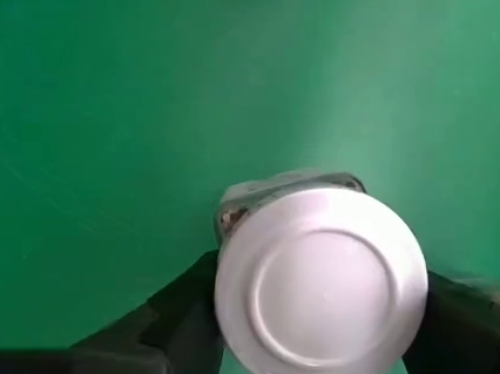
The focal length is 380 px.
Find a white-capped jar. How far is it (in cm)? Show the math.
Location: (322, 289)
Edge pixels: (218, 280), (426, 286)
Apparent size = √((426 − 218)² + (286 − 280)²) = 208 px
Actual size ≈ 4.5 cm
Distance = focal length × actual size ÷ apparent size = 380 × 4.5 ÷ 208 = 8.2 cm
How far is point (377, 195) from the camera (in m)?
0.208
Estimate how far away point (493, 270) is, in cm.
21.0
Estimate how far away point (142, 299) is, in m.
0.189
